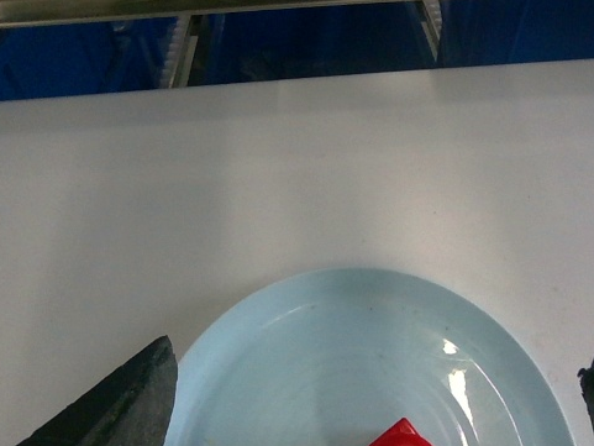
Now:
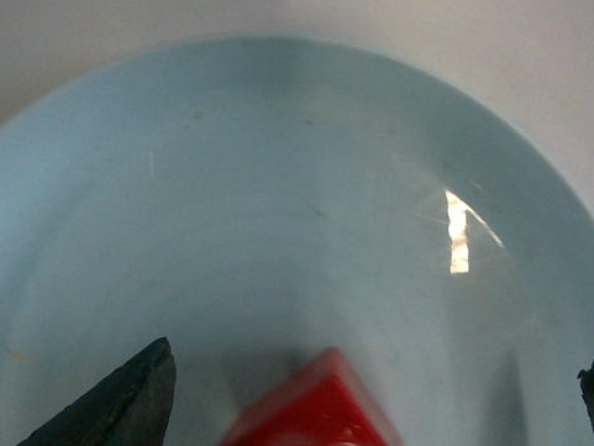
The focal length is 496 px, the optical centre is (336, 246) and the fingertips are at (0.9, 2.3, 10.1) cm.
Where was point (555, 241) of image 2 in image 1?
[509, 365]
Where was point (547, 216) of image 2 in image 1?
[502, 351]
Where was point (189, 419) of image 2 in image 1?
out of view
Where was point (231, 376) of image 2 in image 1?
out of view
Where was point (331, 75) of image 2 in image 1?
[383, 284]
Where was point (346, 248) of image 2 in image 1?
[396, 374]
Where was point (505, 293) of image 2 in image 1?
[488, 397]
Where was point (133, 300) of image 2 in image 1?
[280, 407]
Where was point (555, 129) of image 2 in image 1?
[502, 308]
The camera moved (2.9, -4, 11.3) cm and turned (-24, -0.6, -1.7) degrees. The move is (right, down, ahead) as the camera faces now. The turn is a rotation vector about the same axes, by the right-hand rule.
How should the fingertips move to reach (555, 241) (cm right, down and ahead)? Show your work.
In image 1: (509, 365)
Lens distortion: small
Corrected for the turn = (509, 365) rotated by (24, 0.6, 1.7) degrees = (512, 159)
Parallax in y = 159 - 241 = -82 px
Pixels from centre = 159 - 246 = -87 px
Depth = (focal length * move down - pixels from centre * move ahead) / parallax = (496 * (-4) - (-87) * 11.3) / (-82) = (-1984 - (-983.1)) / (-82) = -1000.9 / (-82) = 12.2 cm
Right of the camera = (x - centre x) * depth / focal length = (555 - 336) * 12.2 / 496 = 5.4 cm
Down from the camera = (y - centre y) * depth / focal length = (241 - 246) * 12.2 / 496 = -0.1 cm
Offset = (right, down, depth) - fingertips = (5.4, -0.1, 12.2) - (0.9, 2.3, 10.1) = (4.5, -2.4, 2.1) cm
Between the fingers? no
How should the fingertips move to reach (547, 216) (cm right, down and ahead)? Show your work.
In image 1: (502, 351)
Lens distortion: small
Corrected for the turn = (502, 351) rotated by (24, 0.6, 1.7) degrees = (507, 145)
Parallax in y = 145 - 216 = -71 px
Pixels from centre = 145 - 246 = -101 px
Depth = (focal length * move down - pixels from centre * move ahead) / parallax = (496 * (-4) - (-101) * 11.3) / (-71) = (-1984 - (-1141.3)) / (-71) = -842.7 / (-71) = 11.9 cm
Right of the camera = (x - centre x) * depth / focal length = (547 - 336) * 11.9 / 496 = 5.1 cm
Down from the camera = (y - centre y) * depth / focal length = (216 - 246) * 11.9 / 496 = -0.7 cm
Offset = (right, down, depth) - fingertips = (5.1, -0.7, 11.9) - (0.9, 2.3, 10.1) = (4.2, -3.0, 1.8) cm
Between the fingers? no
